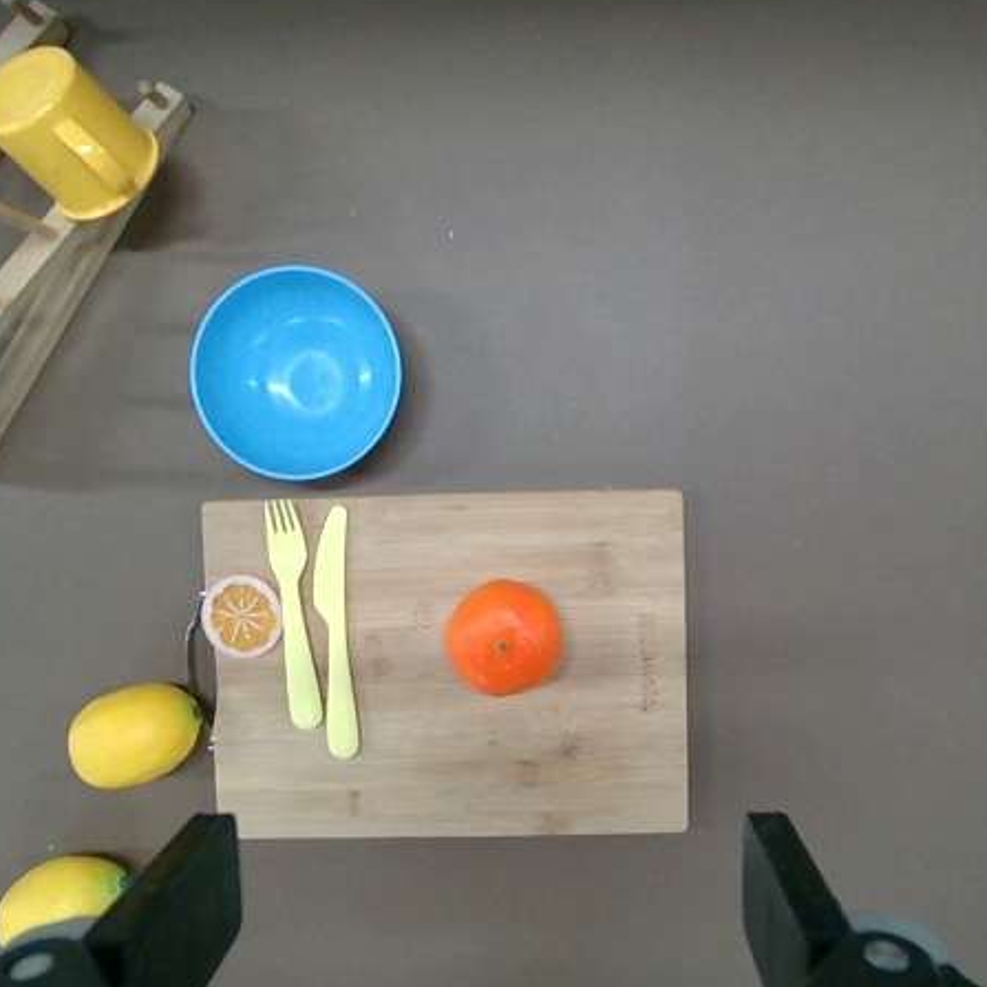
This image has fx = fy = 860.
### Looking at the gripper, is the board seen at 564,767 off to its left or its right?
Right

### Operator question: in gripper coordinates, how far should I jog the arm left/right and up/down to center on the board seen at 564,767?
Right by 2.1 cm, down by 15.2 cm

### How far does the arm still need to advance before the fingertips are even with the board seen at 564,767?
About 41.3 cm

